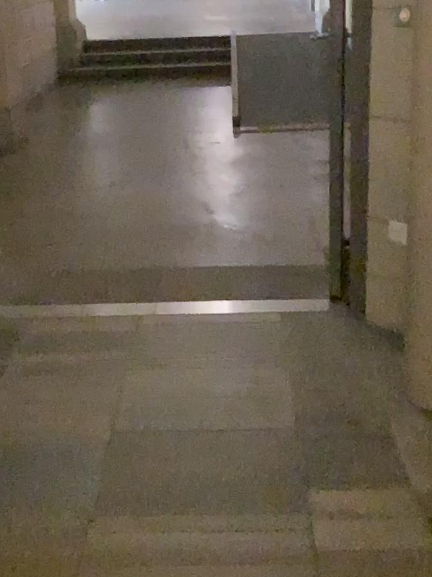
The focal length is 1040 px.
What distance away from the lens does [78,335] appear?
4.13m

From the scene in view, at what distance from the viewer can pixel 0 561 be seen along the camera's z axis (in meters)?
2.66

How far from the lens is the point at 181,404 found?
3529 mm

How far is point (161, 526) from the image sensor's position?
281cm

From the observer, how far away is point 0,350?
4.02 m

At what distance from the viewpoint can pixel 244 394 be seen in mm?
3587

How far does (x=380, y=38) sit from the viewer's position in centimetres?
387

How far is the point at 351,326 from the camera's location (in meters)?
4.13

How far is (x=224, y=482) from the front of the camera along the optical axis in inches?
119
